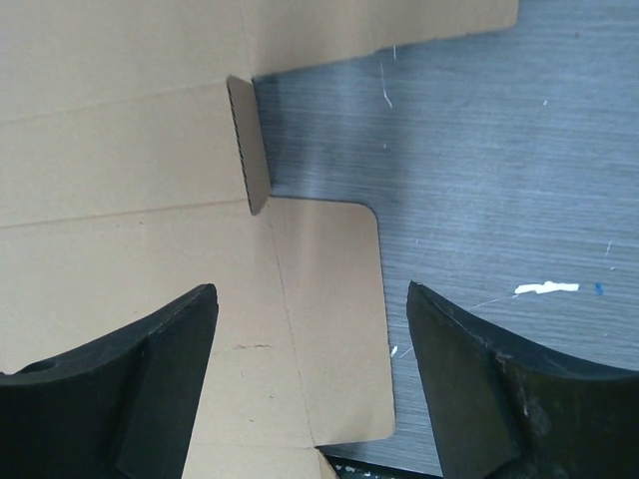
Input: What lateral offset separates the box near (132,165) from the gripper's fingertips? I need it in cm. Number only. Count right as positive.
Output: -10.2
Input: In the approach direction, what's the distance between the fingertips and the box? I need it in cm. Number only.
Output: 9.5
